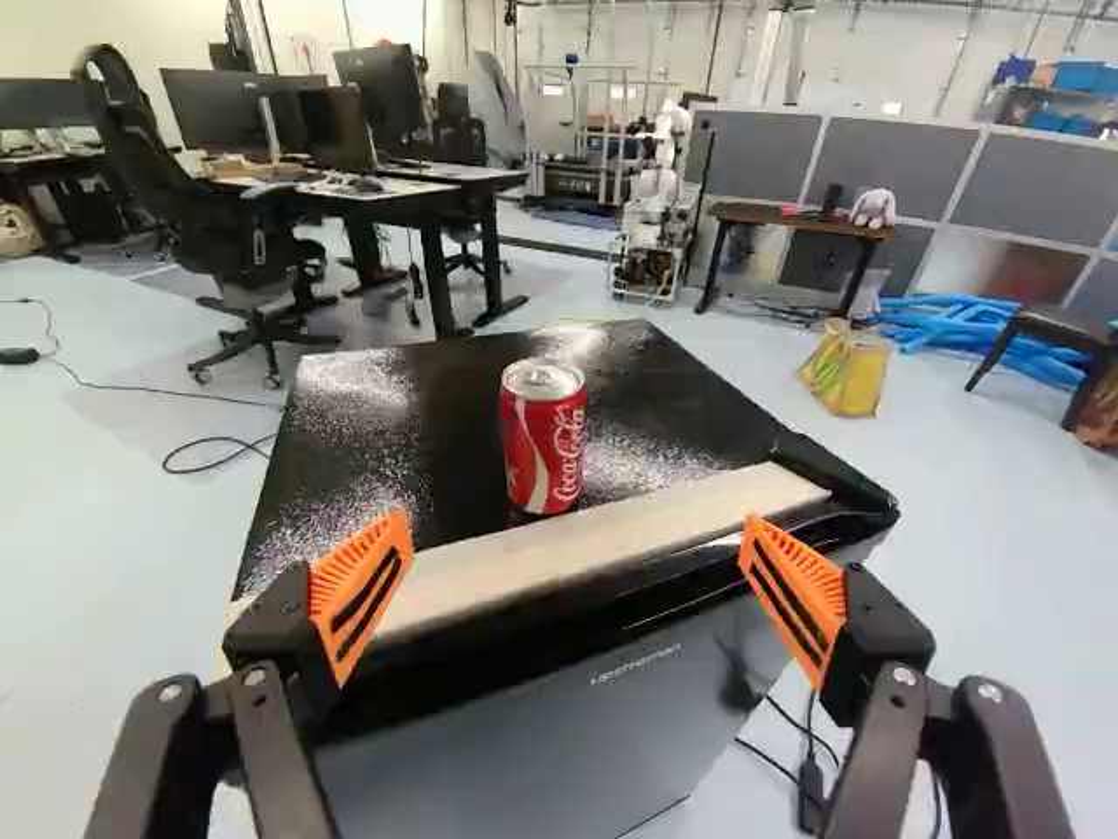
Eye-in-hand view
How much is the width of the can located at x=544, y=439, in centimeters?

Around 5.9 centimeters, I'd say.

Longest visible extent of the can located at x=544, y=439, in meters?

It's 0.117 meters long.

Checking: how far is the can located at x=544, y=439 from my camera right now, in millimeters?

Maybe 274 millimeters.

